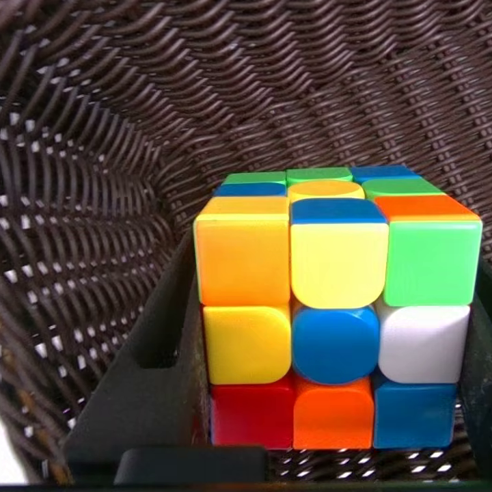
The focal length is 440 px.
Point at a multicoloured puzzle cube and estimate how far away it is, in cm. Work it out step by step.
Location: (339, 247)
Endpoints: (203, 309), (469, 306)
Size in pixels = √((469 − 203)² + (309 − 306)²) = 266 px
Physical size ≈ 6.0 cm
Distance = focal length × physical size ÷ size in pixels = 440 × 6.0 ÷ 266 = 9.9 cm
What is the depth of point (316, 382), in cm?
10.6
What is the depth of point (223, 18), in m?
0.149
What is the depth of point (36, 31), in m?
0.123
